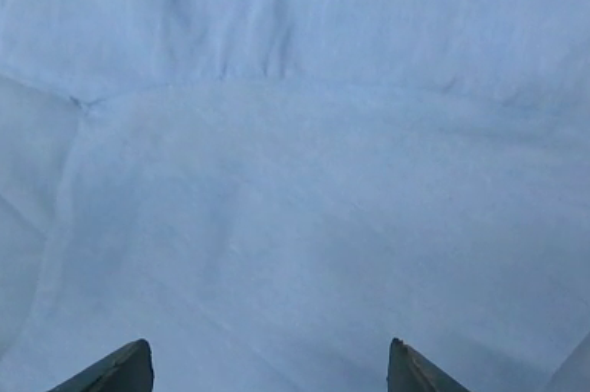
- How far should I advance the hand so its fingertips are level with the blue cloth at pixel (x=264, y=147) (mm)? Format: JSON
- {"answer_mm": 101}
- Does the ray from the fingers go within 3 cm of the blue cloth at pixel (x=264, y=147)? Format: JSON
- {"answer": true}
